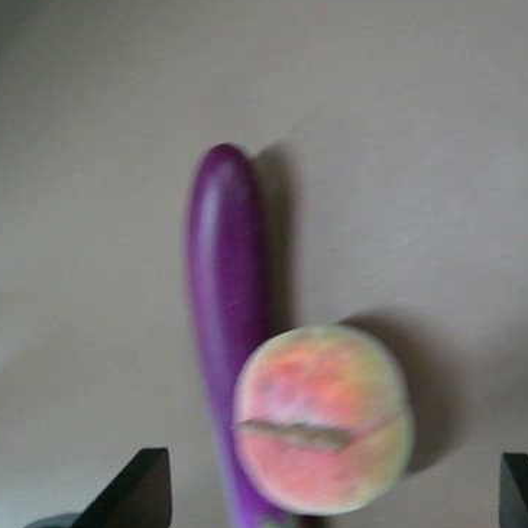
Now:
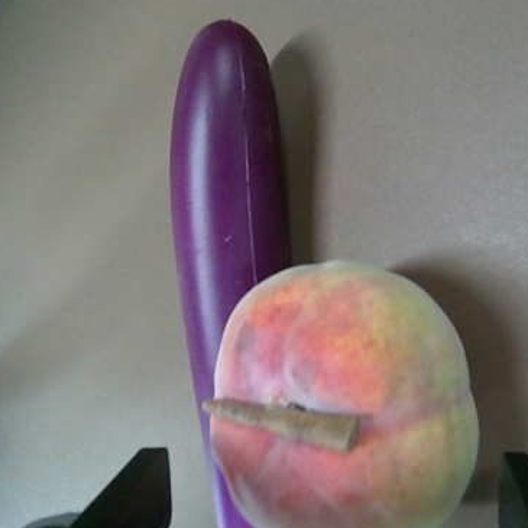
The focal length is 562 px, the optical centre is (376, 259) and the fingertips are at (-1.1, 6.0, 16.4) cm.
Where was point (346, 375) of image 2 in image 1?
[336, 406]
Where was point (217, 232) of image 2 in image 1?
[223, 299]
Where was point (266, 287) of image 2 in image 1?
[275, 346]
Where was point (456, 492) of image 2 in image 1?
[401, 468]
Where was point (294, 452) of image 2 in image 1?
[303, 453]
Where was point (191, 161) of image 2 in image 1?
[201, 248]
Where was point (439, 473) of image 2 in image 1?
[392, 458]
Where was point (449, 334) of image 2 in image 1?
[396, 372]
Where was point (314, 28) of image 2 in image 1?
[287, 140]
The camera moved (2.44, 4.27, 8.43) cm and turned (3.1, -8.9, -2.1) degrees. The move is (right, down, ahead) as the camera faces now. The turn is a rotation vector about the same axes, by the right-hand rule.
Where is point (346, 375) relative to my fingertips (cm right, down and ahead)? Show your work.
In image 1: (336, 406)
Lens distortion: small
Without the rotation = (336, 406) rotated by (-3.1, 8.9, 2.1) degrees = (418, 439)
Parallax in x = 418 - 346 = 72 px
Pixels from centre = 418 - 376 = 42 px
Depth = (focal length * move right - pixels from centre * move ahead) / parallax = (562 * 2.44 - 42 * 8.43) / 72 = (1371.28 - 354.06) / 72 = 1017.22 / 72 = 14.1 cm
Right of the camera = (x - centre x) * depth / focal length = (346 - 376) * 14.1 / 562 = -0.8 cm
Down from the camera = (y - centre y) * depth / focal length = (375 - 259) * 14.1 / 562 = 2.9 cm
From the fingertips = (right, down, depth) - fingertips = (-0.8, 2.9, 14.1) - (-1.1, 6.0, 16.4) = (0.3, -3.1, -2.3) cm
Is that point where the fingertips would close? no
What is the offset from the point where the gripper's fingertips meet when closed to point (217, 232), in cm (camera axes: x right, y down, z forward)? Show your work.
In image 1: (223, 299)
Lens distortion: small
Without the rotation = (223, 299) rotated by (-3.1, 8.9, 2.1) degrees = (311, 324)
Parallax in x = 311 - 217 = 94 px
Pixels from centre = 311 - 376 = -65 px
Depth = (focal length * move right - pixels from centre * move ahead) / parallax = (562 * 2.44 - (-65) * 8.43) / 94 = (1371.28 - (-547.95)) / 94 = 1919.23 / 94 = 20.4 cm
Right of the camera = (x - centre x) * depth / focal length = (217 - 376) * 20.4 / 562 = -5.8 cm
Down from the camera = (y - centre y) * depth / focal length = (232 - 259) * 20.4 / 562 = -1.0 cm
From the fingertips = (right, down, depth) - fingertips = (-5.8, -1.0, 20.4) - (-1.1, 6.0, 16.4) = (-4.7, -7.0, 4.0) cm
Is that point where the fingertips would close? no
